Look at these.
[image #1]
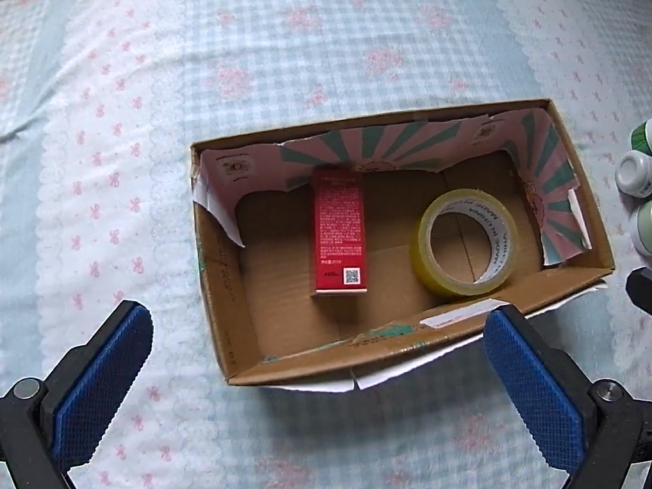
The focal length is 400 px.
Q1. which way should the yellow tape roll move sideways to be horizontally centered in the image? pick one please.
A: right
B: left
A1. B

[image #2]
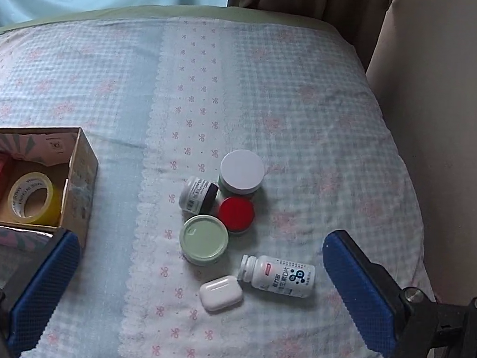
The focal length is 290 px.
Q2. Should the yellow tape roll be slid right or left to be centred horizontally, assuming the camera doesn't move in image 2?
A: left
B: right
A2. B

